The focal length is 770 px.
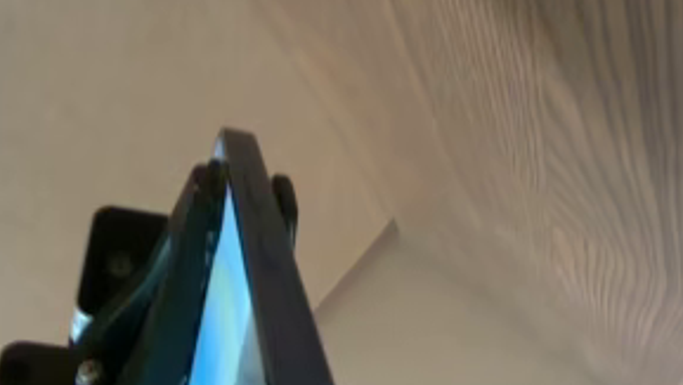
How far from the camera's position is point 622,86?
1.022ft

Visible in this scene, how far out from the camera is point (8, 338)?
22.67 inches

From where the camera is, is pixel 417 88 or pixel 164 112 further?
pixel 164 112

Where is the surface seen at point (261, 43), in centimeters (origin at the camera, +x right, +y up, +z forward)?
(-6.5, 11.8, 60.7)

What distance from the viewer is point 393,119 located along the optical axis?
0.573 meters

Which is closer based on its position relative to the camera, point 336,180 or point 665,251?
point 665,251

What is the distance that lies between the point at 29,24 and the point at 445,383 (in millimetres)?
691

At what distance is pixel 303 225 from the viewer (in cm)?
83.5

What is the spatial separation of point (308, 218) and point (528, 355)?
33.7cm

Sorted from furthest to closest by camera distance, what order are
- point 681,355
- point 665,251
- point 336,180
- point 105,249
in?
1. point 336,180
2. point 681,355
3. point 665,251
4. point 105,249

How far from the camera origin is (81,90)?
49.4cm

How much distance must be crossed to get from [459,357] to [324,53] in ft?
1.773

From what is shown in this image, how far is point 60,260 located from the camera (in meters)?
0.572

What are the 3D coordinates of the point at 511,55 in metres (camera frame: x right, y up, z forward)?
(0.076, 0.062, 0.355)

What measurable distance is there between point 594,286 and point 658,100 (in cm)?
32.4

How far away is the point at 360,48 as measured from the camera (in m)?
0.490

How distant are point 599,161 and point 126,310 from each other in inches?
11.16

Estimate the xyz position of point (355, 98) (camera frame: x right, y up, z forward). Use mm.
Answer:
(10, 73, 601)

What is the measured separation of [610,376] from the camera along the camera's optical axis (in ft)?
2.783

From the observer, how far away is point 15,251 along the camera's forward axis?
1.741ft

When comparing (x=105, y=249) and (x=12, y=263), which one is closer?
(x=105, y=249)

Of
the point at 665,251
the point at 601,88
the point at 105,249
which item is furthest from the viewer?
the point at 665,251

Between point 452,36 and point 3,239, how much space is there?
1.105 ft
